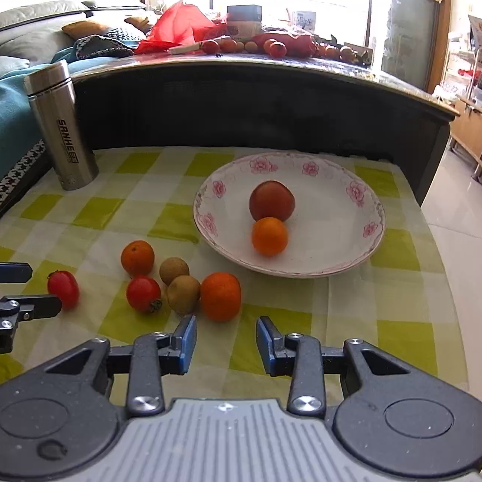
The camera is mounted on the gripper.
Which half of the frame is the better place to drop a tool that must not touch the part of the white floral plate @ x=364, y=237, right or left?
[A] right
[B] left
B

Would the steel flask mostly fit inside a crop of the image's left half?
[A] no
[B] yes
B

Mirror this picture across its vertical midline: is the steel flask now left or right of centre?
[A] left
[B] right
B

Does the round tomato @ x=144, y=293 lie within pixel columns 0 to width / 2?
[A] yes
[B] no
A

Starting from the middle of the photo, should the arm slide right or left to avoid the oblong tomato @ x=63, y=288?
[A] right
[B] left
A

